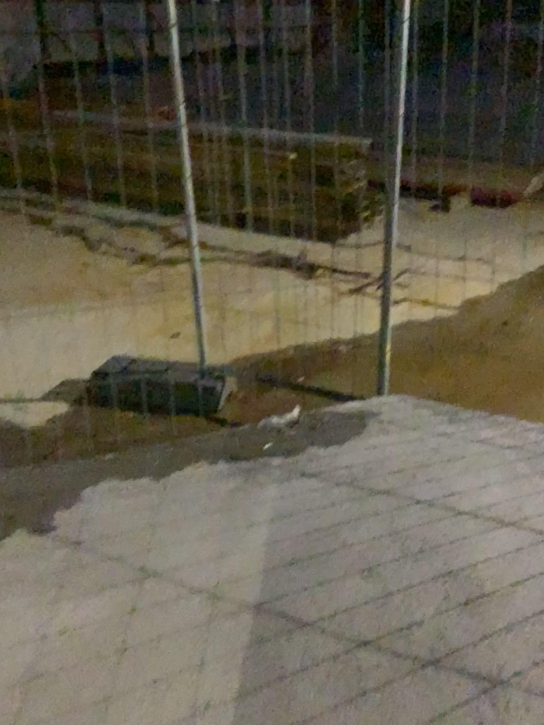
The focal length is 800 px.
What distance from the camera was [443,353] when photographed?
13.8ft

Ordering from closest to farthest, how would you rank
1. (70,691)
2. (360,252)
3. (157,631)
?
(70,691), (157,631), (360,252)

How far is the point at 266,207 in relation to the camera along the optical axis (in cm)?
322

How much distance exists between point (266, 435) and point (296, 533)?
2.10ft

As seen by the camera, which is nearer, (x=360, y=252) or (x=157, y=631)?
(x=157, y=631)

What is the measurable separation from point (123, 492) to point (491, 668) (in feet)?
4.49

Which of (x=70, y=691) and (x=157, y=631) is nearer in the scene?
(x=70, y=691)

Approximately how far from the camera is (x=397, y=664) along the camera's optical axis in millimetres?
1840

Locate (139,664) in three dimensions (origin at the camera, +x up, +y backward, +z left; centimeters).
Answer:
(-74, -193, 32)

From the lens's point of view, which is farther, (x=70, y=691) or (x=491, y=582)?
(x=491, y=582)

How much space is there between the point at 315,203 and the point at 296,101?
376 mm

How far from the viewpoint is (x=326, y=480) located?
264 cm

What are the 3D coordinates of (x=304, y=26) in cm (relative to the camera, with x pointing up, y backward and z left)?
(122, -293, -12)

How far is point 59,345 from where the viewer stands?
4326 millimetres

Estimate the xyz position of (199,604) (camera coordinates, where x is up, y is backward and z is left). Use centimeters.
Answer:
(-65, -212, 19)

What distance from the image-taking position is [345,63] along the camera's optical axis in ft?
9.17

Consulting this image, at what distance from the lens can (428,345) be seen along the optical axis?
4288 mm

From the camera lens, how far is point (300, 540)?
2.34 metres

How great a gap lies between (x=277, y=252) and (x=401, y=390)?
3.70 ft

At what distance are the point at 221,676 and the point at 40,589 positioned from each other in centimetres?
65

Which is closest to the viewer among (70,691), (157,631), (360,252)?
(70,691)

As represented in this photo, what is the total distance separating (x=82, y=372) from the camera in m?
4.15

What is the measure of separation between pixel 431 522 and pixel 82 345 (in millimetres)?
2529
